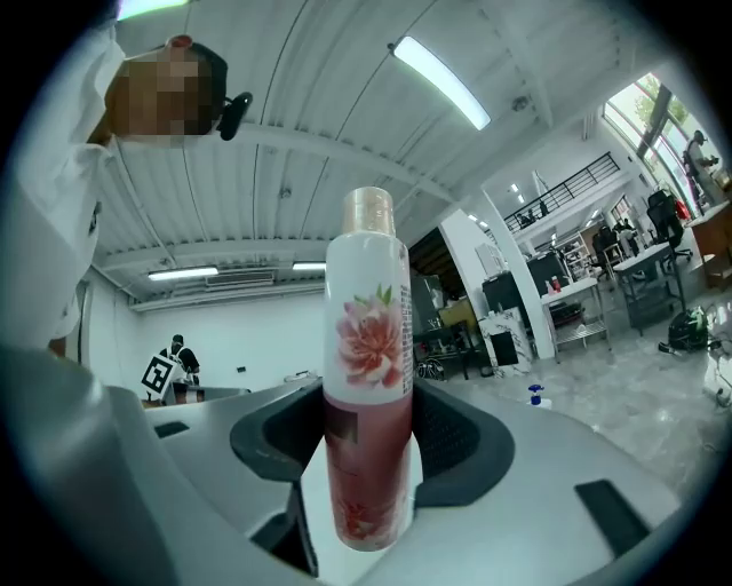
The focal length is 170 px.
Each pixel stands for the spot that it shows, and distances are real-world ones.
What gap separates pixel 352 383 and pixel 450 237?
3.543 meters

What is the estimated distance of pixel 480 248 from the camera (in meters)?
3.500

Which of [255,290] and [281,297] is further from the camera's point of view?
[281,297]

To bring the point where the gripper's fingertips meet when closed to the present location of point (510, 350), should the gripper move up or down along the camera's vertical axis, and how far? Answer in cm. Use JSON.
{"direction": "down", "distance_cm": 65.1}

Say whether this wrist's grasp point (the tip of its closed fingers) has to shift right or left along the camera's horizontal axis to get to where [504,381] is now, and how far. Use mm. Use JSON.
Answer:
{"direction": "right", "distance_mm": 1724}

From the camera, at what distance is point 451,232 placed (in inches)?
123.92

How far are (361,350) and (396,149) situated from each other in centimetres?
236.7

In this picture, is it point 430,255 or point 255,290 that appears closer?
point 255,290

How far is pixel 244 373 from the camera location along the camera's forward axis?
2.895m

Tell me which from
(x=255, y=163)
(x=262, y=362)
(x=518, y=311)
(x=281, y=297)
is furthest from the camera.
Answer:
(x=281, y=297)

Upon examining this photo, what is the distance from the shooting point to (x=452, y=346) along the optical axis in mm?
3041

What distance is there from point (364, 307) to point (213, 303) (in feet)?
14.569

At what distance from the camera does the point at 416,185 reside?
6.711 ft

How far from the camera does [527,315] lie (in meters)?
2.051

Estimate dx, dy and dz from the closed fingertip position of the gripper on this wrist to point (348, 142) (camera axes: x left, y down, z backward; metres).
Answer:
(0.213, -1.635, -1.350)

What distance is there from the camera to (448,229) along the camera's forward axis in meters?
3.166

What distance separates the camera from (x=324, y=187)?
1948mm

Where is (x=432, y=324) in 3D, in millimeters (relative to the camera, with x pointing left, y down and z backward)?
(-1216, 583, -3172)

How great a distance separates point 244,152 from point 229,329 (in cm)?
330.4

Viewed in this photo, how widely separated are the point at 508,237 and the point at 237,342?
5.158 metres

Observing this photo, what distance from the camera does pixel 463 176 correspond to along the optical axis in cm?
227.9

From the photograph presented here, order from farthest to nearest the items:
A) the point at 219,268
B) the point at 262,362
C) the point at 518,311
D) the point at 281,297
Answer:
the point at 281,297
the point at 262,362
the point at 219,268
the point at 518,311

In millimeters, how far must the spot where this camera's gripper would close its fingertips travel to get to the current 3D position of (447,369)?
3442

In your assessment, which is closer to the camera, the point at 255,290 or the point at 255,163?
the point at 255,163

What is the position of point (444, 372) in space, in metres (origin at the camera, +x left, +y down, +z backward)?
(-1.329, 1.393, -2.776)

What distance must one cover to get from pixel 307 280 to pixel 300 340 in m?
1.478

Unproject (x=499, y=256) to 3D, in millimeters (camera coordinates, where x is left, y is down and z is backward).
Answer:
(-3426, -981, -3887)
